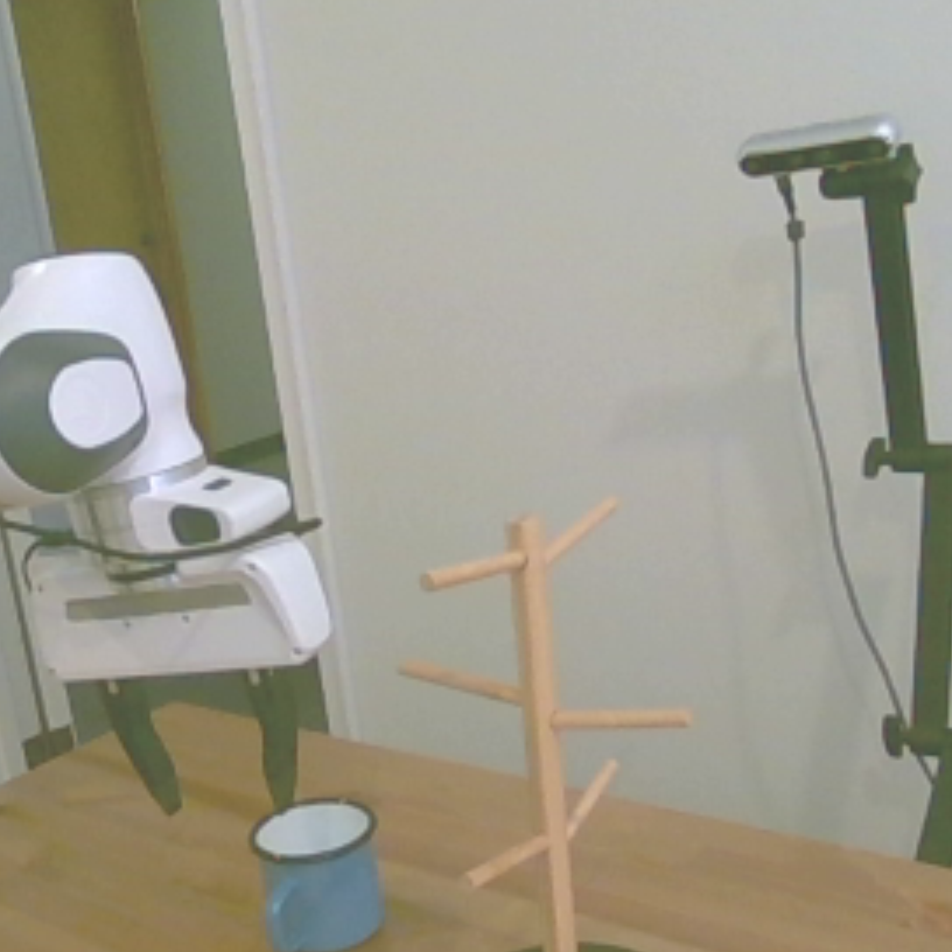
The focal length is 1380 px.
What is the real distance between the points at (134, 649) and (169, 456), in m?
0.129
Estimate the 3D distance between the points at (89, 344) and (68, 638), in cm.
22.2
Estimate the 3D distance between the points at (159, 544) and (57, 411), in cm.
11.6
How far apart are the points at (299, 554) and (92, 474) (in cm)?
13.4
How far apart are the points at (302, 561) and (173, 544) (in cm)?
7.5
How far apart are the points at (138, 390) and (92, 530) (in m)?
0.096
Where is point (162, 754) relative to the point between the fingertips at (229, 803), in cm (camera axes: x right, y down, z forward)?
-4.4, -3.0, 1.0
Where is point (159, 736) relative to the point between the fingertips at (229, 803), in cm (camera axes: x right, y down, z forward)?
-4.6, -4.1, 0.9
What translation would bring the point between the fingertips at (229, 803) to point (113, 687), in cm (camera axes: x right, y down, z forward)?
-7.3, -7.3, -0.1
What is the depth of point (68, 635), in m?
0.868
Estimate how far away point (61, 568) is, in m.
0.855
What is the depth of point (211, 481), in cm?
81.3
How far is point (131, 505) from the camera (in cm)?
78.7
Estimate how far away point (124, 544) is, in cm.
79.5
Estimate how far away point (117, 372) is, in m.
0.737
